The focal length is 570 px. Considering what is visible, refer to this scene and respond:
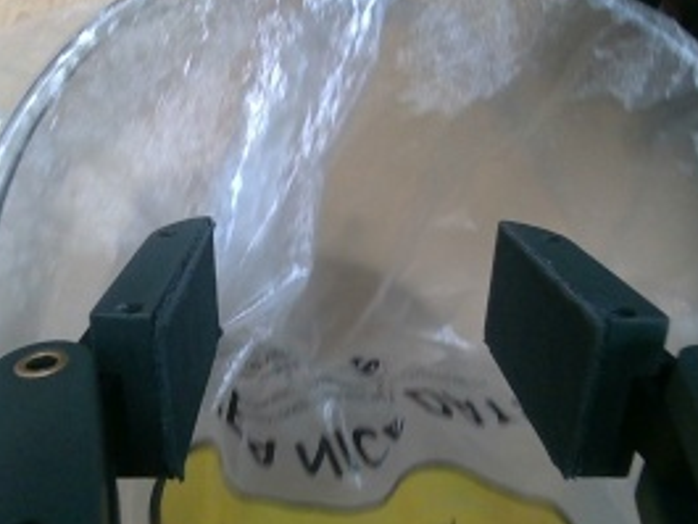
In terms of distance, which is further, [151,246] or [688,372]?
[151,246]

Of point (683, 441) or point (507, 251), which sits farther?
point (507, 251)

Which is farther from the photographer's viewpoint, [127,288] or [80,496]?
[127,288]

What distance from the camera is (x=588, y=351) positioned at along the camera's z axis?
82 mm

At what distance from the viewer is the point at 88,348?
0.249 feet

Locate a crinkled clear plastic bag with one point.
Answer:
[396, 138]

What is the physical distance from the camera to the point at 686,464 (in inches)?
2.80

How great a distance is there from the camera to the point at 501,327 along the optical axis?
0.368ft

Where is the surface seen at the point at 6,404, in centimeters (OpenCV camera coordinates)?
(-4.1, 1.7, 6.5)

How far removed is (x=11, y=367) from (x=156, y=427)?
0.02m

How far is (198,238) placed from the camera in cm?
10.1

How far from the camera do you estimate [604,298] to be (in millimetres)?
84

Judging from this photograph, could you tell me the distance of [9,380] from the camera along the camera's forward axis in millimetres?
69

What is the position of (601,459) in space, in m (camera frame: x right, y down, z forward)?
(0.037, 0.029, 0.085)

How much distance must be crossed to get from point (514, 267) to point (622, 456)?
3.6 centimetres

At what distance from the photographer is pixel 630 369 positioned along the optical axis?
80 millimetres

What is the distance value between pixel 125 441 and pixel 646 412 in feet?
0.24
